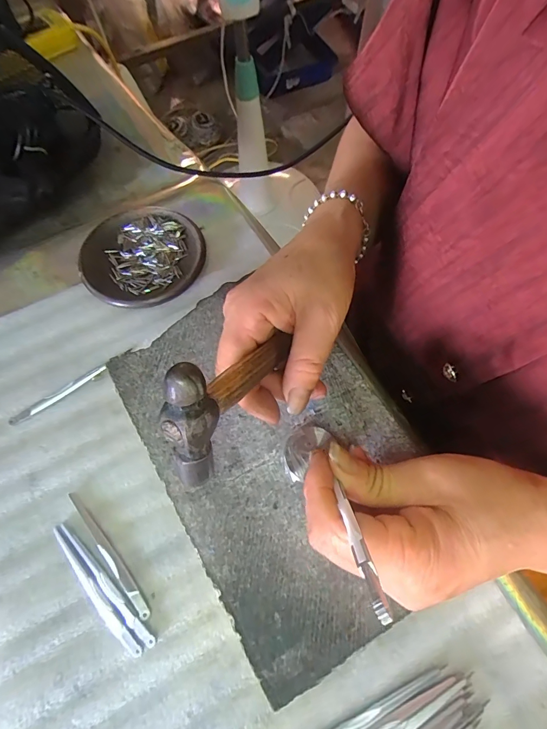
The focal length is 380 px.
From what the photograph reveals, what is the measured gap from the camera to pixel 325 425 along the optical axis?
253 mm

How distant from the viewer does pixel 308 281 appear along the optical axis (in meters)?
0.21

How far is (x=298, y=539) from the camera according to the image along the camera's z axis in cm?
22.4

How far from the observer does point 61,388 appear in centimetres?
31.7

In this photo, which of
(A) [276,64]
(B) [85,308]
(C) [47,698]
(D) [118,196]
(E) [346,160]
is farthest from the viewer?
(A) [276,64]

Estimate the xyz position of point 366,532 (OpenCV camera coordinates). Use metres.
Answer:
(0.040, 0.072, 0.161)

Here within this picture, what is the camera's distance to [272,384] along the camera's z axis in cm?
23.5

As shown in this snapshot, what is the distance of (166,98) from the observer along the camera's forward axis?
137.0cm

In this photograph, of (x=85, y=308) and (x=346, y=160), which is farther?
(x=85, y=308)

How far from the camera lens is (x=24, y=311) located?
1.130 feet

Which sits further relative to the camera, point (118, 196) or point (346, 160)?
point (118, 196)

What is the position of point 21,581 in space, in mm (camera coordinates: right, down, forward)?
(-173, 150, 261)

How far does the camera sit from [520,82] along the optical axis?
6.80 inches

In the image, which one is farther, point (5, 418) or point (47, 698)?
point (5, 418)

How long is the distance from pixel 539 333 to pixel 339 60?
165.1 cm

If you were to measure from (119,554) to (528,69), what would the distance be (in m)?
0.36

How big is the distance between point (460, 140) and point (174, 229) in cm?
26.1

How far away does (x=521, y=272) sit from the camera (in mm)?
196

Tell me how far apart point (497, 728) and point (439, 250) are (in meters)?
0.29

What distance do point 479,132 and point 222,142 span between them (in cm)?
120.5

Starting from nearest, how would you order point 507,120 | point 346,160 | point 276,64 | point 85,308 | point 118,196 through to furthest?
point 507,120
point 346,160
point 85,308
point 118,196
point 276,64

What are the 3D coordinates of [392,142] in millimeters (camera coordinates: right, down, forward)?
(87, -161, 274)

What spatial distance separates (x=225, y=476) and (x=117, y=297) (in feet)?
0.65
